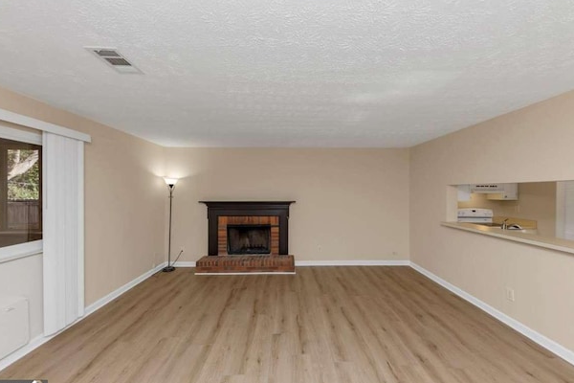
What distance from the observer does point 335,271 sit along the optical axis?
16.2 feet

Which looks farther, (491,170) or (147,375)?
(491,170)

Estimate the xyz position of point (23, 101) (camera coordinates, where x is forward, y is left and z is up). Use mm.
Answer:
(2530, 2502, 849)

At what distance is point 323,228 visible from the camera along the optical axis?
5.37 metres

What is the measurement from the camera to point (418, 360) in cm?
228

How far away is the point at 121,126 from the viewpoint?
3.72 metres

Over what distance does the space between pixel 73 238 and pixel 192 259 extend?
2537 millimetres

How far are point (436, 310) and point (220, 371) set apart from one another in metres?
2.69

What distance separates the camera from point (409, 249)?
5300 millimetres

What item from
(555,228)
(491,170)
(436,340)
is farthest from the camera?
(555,228)

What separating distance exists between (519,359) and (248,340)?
2.54 m

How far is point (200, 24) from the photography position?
1414 millimetres

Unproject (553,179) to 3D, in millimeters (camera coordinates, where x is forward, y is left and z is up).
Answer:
(2434, -2574, 115)

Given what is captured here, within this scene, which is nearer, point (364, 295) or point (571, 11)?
point (571, 11)

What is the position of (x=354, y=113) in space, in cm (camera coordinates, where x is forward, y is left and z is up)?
(296, -78, 89)

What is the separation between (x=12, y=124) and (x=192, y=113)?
1602mm

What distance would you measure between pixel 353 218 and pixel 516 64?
12.7 ft

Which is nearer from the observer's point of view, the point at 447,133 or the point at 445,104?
the point at 445,104

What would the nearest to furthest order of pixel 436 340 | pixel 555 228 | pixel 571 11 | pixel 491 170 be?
pixel 571 11, pixel 436 340, pixel 491 170, pixel 555 228

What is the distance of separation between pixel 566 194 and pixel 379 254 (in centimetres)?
305

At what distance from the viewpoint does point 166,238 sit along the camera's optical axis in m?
5.35

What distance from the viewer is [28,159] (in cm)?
268

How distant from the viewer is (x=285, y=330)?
281cm
